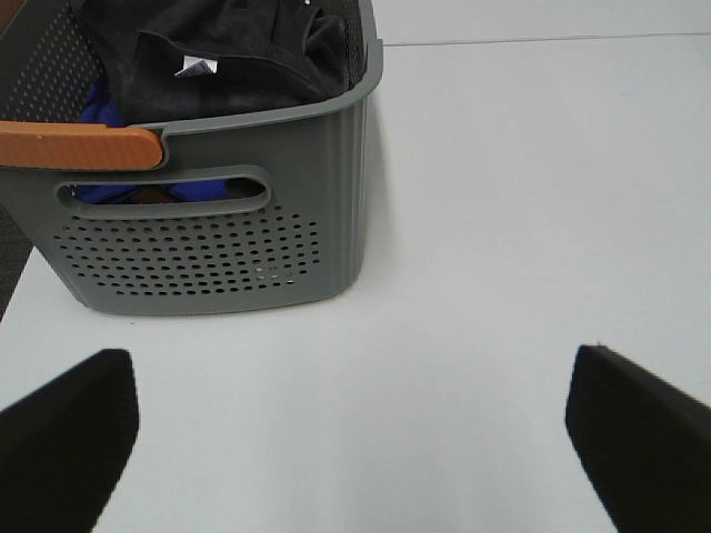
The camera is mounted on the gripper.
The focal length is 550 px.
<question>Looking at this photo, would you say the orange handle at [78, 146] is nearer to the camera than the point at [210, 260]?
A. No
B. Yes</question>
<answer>B</answer>
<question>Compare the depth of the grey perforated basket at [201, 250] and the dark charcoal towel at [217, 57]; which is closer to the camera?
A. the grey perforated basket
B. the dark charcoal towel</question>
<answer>A</answer>
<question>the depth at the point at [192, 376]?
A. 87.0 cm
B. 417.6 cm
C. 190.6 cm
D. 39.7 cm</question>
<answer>D</answer>
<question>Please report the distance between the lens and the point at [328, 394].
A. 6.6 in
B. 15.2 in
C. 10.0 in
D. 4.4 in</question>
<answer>B</answer>
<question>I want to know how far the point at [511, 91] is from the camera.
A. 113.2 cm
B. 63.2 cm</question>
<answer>B</answer>
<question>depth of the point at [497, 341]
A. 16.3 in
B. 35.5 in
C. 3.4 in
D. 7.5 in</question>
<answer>A</answer>
